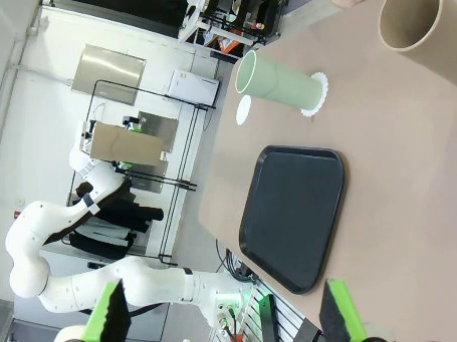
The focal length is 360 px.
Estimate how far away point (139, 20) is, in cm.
437.6
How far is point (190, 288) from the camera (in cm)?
108.0
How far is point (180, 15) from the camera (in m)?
4.466
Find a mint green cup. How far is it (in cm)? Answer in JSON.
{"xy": [261, 76], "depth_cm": 63.9}
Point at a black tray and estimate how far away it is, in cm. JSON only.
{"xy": [286, 231], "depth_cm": 70.3}
